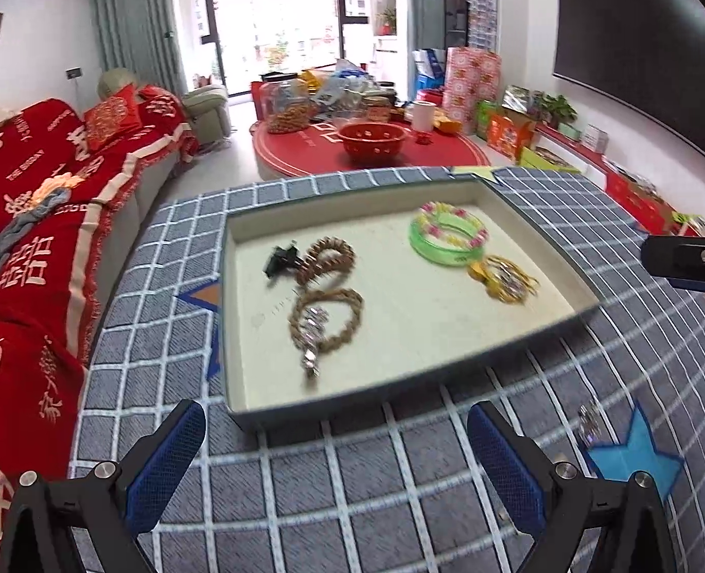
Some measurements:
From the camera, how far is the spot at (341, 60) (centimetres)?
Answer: 113.1 cm
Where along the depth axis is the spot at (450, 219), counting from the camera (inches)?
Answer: 11.9 in
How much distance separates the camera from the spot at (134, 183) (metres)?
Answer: 1.037 m
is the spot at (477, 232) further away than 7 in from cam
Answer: yes
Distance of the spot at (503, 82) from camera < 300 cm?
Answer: yes
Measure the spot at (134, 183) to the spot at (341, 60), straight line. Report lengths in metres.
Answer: 1.014 m
